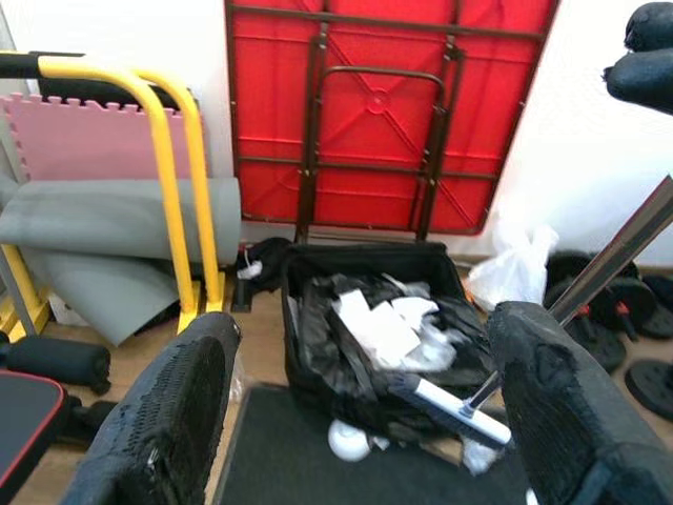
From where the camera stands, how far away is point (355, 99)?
112.3 centimetres

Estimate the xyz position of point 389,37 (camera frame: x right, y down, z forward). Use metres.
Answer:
(0.125, -0.527, 1.047)

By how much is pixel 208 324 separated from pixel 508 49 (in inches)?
47.40

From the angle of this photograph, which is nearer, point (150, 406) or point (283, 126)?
point (150, 406)

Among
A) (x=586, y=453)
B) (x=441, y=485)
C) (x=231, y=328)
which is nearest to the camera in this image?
(x=586, y=453)

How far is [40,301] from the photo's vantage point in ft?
3.68

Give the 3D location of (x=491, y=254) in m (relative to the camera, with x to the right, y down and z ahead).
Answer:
(0.512, 0.012, 1.423)

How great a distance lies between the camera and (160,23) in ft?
3.50

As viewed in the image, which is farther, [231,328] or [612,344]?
[612,344]

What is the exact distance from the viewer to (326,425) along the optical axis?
3.147 ft

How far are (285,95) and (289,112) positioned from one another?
4.4cm

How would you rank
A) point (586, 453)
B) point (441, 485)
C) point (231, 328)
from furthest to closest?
point (441, 485) > point (231, 328) > point (586, 453)

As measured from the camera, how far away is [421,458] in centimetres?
91.4

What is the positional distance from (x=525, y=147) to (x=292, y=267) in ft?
2.55

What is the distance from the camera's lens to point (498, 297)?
1256 mm

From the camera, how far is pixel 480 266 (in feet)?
4.28

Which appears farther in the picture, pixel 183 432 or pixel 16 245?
pixel 16 245

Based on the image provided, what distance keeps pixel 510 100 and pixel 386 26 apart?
0.39 metres

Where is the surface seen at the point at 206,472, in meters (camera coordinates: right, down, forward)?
(-0.025, 0.042, 0.079)

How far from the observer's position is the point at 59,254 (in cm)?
100.9

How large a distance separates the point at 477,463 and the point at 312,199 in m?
0.78

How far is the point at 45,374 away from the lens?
53.8cm

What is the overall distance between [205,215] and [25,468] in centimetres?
66.8
